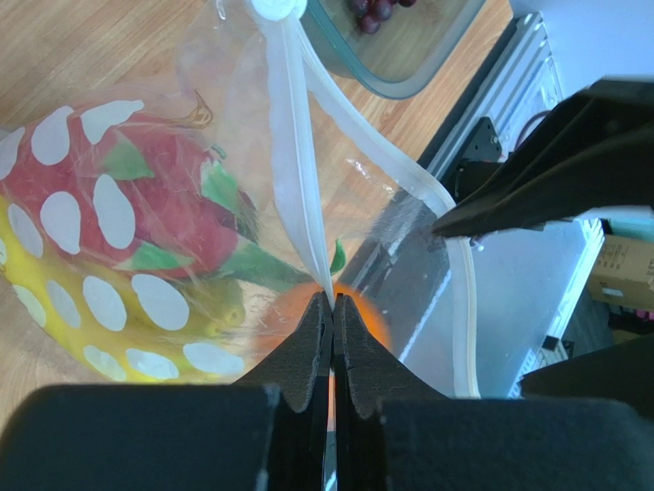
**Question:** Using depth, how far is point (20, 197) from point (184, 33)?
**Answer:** About 7.2 inches

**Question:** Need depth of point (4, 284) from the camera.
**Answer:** About 11.1 inches

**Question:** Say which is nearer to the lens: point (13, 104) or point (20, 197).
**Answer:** Point (20, 197)

